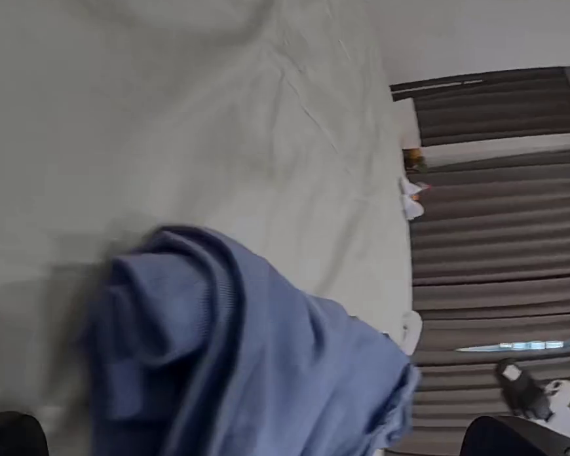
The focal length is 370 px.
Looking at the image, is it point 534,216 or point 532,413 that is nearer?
point 532,413

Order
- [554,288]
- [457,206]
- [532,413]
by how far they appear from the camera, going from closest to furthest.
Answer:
[532,413]
[554,288]
[457,206]

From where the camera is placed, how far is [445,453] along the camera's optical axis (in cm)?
272.3

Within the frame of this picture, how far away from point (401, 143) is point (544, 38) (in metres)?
1.215

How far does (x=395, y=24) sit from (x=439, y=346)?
2.607m

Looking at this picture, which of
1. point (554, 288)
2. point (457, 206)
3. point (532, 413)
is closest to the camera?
point (532, 413)

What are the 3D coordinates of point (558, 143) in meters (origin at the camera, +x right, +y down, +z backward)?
(2.723, -0.845, -3.013)

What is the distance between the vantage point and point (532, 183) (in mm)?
3096

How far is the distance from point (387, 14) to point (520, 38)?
887mm

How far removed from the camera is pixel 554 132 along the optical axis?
3.054 metres

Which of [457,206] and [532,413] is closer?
[532,413]

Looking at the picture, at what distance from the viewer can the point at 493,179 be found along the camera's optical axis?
10.753 ft

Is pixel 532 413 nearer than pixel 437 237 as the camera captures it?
Yes

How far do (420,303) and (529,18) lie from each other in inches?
97.28

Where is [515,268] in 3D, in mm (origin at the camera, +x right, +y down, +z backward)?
(2101, 353, -2965)

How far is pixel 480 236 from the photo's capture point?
3.177 meters

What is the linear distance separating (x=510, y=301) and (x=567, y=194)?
118.4cm

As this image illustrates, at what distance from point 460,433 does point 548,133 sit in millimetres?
2962

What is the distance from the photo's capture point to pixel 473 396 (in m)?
2.803

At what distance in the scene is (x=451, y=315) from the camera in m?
3.091

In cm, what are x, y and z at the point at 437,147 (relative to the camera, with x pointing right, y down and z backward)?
(154.6, -81.0, -351.3)

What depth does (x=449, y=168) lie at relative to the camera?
3.497 m

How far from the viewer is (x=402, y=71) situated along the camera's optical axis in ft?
7.589
